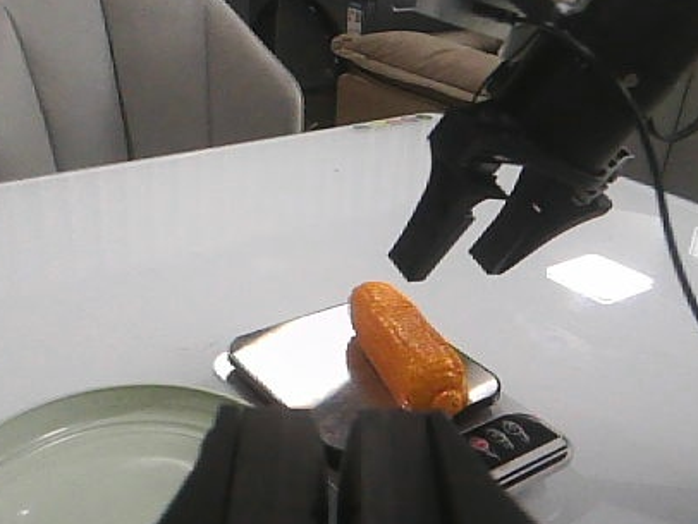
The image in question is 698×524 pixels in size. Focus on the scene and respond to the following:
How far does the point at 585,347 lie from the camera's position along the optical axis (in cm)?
65.7

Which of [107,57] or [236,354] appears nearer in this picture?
[236,354]

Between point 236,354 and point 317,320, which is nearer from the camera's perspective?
point 236,354

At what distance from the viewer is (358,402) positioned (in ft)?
1.67

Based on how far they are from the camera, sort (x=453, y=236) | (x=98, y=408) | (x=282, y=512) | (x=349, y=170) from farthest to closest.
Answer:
(x=349, y=170) → (x=98, y=408) → (x=453, y=236) → (x=282, y=512)

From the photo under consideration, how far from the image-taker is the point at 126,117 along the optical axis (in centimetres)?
126.0

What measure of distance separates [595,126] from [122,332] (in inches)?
15.46

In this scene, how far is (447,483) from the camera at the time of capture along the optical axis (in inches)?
3.65

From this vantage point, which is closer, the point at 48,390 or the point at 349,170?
the point at 48,390

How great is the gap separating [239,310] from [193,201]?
9.17 inches

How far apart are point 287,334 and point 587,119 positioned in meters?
0.27

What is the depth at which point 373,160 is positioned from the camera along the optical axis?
3.339 ft

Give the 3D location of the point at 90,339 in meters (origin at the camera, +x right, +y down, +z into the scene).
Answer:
(-0.192, 0.057, 0.622)

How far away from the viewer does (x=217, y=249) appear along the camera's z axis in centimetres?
77.0

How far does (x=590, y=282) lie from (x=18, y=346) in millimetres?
483

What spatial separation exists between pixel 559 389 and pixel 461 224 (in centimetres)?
23.6

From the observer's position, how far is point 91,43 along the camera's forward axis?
1216 millimetres

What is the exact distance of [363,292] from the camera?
1.837 ft

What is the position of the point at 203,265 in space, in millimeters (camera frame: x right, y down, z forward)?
(-128, 3, 740)

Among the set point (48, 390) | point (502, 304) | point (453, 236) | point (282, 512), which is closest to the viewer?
point (282, 512)

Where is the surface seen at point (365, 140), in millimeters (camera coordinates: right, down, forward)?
(21, -158, 1091)

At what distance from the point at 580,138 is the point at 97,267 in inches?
18.60

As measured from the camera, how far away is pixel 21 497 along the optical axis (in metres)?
0.46
